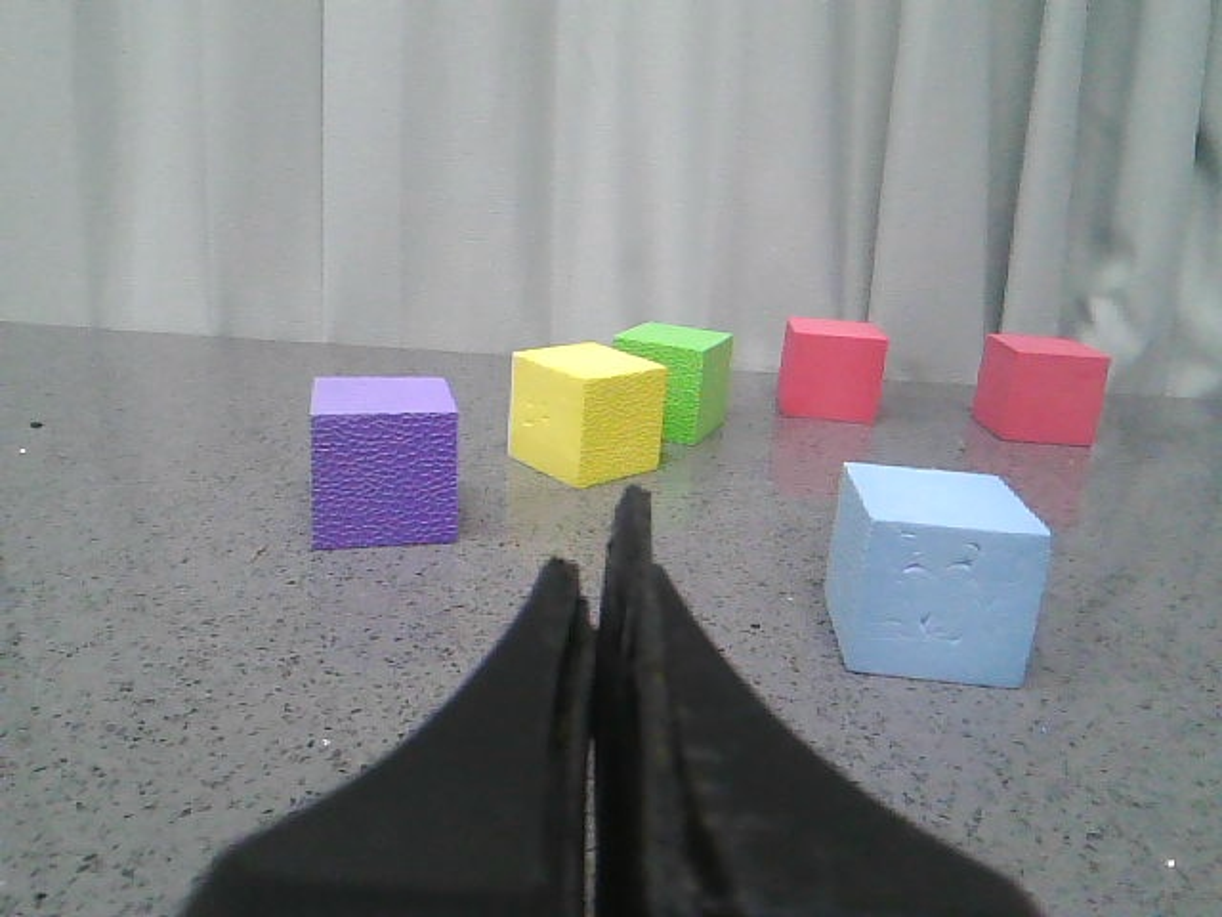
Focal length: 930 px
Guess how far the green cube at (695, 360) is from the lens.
approx. 0.555 m
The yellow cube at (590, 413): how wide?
approx. 0.084 m
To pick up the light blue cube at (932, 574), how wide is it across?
approx. 0.077 m
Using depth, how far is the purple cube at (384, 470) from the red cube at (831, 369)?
approx. 0.343 m
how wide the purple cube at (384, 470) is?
approx. 0.058 m
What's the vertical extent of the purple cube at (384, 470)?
approx. 0.061 m
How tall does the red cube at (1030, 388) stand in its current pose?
approx. 0.060 m
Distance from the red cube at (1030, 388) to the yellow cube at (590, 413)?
approx. 0.315 m
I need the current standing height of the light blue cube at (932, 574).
approx. 0.059 m
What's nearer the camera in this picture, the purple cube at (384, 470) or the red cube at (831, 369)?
the purple cube
